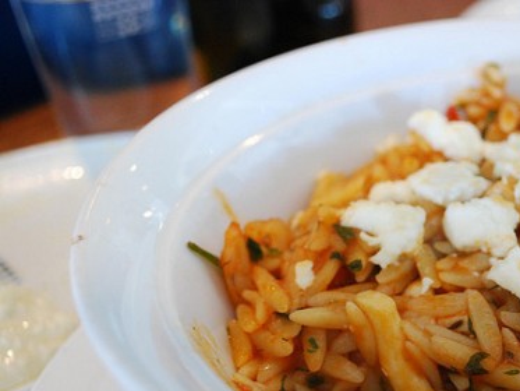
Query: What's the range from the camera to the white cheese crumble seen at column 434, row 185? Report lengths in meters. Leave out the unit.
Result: 0.269
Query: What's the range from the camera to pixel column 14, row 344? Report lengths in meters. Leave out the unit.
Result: 0.298
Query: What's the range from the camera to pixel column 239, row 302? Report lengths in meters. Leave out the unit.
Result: 0.259
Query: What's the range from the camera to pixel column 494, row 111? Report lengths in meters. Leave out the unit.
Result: 0.301
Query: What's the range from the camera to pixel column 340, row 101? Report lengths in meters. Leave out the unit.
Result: 0.296
